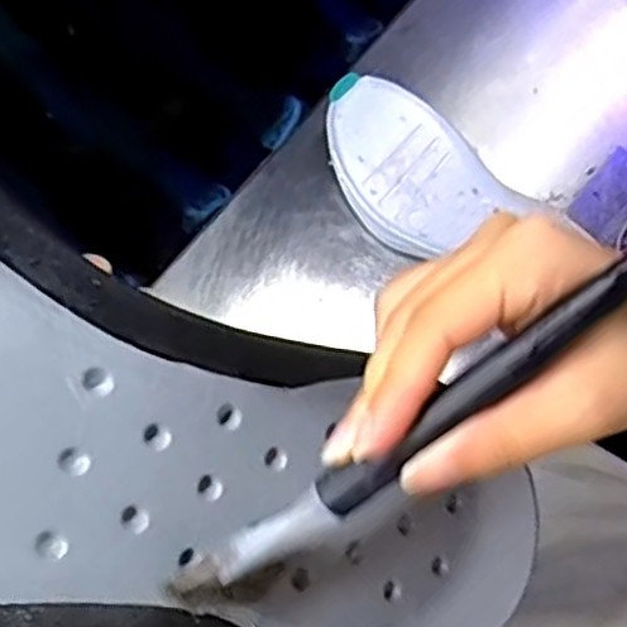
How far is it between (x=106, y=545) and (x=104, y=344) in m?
0.06

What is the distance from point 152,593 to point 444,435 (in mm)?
98

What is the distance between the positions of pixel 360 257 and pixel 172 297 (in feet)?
0.44

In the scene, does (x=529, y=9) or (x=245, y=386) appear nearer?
(x=245, y=386)

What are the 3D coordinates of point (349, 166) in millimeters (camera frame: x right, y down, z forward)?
(25, -100, 572)

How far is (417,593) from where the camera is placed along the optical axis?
30.0cm

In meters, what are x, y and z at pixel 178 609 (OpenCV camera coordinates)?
(-0.040, 0.089, 0.246)

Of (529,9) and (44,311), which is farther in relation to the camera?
(529,9)

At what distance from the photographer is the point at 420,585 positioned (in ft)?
0.99

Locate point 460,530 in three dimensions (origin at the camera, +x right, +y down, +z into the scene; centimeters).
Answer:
(5.9, 8.7, 32.3)

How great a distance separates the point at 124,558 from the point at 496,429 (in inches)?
4.46

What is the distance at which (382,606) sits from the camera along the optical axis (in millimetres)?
290

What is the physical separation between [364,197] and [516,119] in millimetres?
132

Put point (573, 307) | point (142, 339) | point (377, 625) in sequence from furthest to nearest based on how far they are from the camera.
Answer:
point (377, 625) > point (142, 339) > point (573, 307)

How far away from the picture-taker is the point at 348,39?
668 mm

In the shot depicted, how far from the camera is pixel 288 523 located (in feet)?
0.79

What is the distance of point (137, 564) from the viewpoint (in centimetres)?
24.2

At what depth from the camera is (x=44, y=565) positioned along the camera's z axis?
0.23 metres

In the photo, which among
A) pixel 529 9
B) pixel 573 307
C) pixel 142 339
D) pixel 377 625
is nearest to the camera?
pixel 573 307

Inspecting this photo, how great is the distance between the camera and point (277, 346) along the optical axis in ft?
0.86

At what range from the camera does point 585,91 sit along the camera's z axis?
23.56 inches

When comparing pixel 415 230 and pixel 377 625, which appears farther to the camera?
pixel 415 230

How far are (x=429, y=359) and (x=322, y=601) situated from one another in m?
0.10
